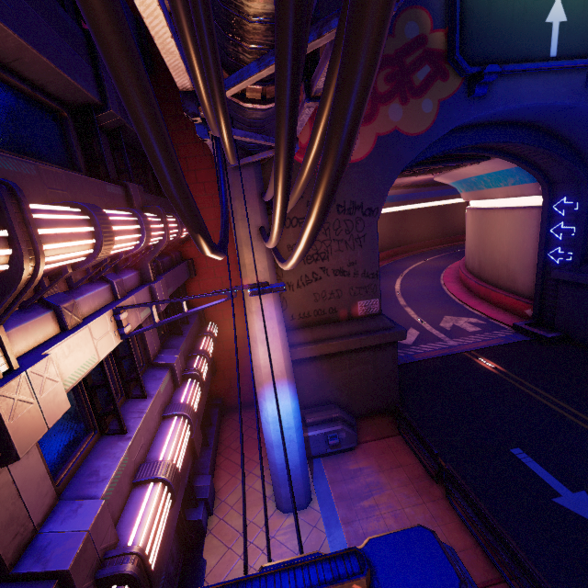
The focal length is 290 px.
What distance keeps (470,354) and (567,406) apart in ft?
17.2

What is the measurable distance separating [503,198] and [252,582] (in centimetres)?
2848

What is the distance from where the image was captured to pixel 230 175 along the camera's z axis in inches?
346

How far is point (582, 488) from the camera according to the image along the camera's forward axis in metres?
9.07

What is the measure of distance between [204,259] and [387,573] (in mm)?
12758

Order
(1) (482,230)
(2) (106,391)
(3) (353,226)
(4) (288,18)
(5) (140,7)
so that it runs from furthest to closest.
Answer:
(1) (482,230)
(3) (353,226)
(2) (106,391)
(5) (140,7)
(4) (288,18)

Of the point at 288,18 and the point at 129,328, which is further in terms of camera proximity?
the point at 129,328

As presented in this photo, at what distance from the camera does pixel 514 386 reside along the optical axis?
14.1 m

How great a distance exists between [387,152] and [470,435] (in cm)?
1142

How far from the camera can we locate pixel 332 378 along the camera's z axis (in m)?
12.4

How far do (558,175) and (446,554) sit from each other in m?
22.5

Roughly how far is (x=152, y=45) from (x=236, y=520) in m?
16.6

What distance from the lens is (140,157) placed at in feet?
32.8

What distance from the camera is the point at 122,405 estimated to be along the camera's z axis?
20.5 ft

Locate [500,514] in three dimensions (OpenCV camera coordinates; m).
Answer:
(6.04, 6.47, 8.61)

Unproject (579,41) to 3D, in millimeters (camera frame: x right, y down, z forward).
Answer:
(10105, -8933, 10414)

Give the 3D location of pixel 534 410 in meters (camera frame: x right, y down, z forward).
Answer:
(10.19, 4.93, 12.47)

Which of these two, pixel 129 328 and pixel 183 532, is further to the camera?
pixel 183 532

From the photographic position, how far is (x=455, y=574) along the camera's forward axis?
3.36 ft

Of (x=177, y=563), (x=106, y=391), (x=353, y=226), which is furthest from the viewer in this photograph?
(x=353, y=226)

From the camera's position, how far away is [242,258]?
9.47 metres

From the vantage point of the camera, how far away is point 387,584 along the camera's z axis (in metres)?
1.02
